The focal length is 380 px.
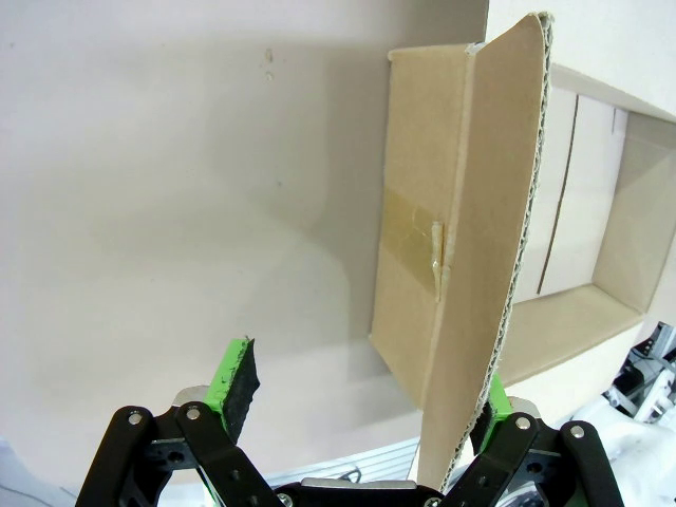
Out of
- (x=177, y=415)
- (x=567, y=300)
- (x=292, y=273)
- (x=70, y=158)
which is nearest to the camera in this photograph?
(x=177, y=415)

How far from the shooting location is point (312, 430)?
0.33 m

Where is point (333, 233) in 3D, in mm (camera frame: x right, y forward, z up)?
(-9, 264, 28)

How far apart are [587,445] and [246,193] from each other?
8.59 inches

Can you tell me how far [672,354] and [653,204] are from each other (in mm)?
1209

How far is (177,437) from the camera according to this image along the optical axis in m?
0.09

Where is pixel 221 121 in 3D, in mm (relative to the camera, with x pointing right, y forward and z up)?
(-74, 208, 91)

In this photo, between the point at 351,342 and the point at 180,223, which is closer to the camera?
the point at 180,223

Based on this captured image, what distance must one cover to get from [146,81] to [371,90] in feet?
0.47

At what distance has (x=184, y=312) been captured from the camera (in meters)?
0.24

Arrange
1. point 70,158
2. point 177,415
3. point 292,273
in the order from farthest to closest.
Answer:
point 292,273 → point 70,158 → point 177,415

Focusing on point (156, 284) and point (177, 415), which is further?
point (156, 284)

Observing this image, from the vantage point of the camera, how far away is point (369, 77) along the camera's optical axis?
0.759ft

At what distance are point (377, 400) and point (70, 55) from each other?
364 mm

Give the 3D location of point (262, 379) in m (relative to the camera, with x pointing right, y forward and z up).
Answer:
(-0.065, 0.284, -0.083)

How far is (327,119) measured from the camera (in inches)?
9.15

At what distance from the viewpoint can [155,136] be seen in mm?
195

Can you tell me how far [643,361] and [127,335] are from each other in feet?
5.21

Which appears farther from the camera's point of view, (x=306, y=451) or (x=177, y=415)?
(x=306, y=451)

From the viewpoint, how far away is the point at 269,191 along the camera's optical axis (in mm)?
235

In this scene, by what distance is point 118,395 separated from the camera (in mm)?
240

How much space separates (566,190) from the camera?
12.95 inches

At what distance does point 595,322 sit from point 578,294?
0.06m
